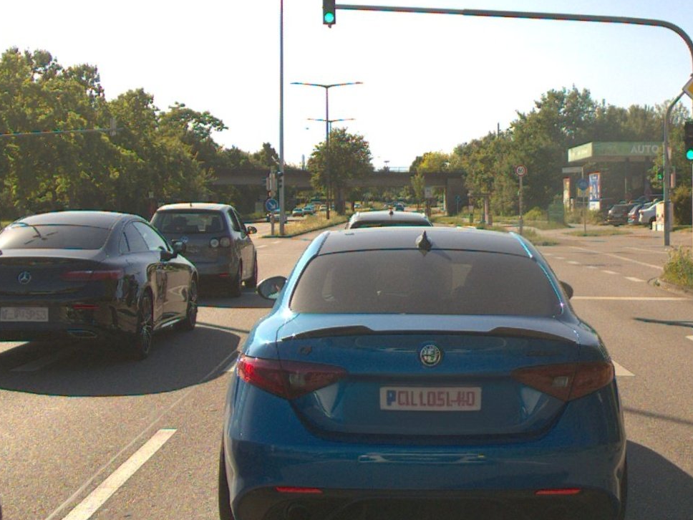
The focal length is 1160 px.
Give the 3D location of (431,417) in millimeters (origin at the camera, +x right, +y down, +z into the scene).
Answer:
(340, 598, 4640)

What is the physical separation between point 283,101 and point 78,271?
168 ft

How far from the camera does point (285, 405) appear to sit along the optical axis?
187 inches

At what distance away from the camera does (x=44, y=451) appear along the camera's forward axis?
750cm

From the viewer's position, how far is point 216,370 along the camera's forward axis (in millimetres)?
11153

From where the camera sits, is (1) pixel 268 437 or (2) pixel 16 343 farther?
(2) pixel 16 343

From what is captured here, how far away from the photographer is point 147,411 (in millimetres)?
8884

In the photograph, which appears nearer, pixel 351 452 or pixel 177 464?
pixel 351 452

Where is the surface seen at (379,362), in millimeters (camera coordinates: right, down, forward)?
(135, 392, 4698)

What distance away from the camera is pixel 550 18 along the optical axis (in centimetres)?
2430

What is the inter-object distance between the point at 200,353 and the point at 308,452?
789cm

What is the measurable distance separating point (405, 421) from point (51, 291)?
6.93m

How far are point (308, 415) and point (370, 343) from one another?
384 millimetres

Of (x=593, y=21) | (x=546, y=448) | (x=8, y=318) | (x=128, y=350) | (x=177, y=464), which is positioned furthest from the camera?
(x=593, y=21)

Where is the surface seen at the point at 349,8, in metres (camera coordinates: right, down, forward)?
(0.07, -5.09, 24.50)

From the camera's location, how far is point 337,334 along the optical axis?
15.5 feet

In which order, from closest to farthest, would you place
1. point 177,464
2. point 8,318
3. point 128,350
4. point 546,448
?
point 546,448 < point 177,464 < point 8,318 < point 128,350

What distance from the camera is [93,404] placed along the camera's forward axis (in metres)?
9.28

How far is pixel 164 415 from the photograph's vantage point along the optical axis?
872cm

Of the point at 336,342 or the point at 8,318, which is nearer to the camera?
the point at 336,342

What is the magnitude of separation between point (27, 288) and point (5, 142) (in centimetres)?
6417

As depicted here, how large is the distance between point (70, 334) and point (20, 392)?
1002 mm

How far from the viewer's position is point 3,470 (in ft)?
23.0
